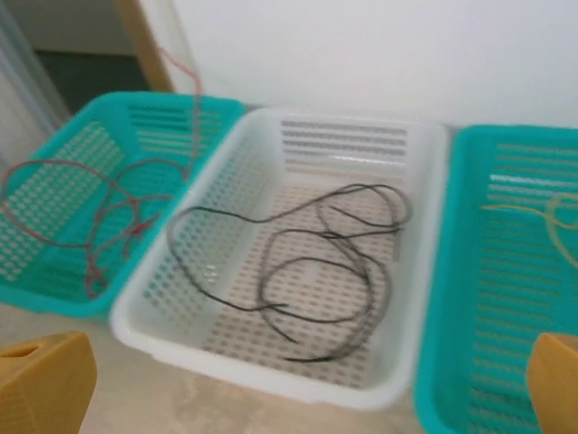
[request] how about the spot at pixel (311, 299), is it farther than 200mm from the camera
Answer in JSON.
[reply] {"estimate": true}
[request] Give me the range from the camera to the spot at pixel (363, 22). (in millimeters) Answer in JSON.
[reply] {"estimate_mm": 559}
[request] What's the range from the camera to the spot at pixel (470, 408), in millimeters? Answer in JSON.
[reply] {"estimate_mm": 382}
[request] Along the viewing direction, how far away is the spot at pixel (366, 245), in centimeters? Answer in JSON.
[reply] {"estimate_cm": 51.9}
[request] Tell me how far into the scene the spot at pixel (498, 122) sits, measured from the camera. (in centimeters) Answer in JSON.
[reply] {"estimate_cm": 59.1}
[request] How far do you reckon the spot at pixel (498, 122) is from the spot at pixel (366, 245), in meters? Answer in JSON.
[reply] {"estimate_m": 0.271}
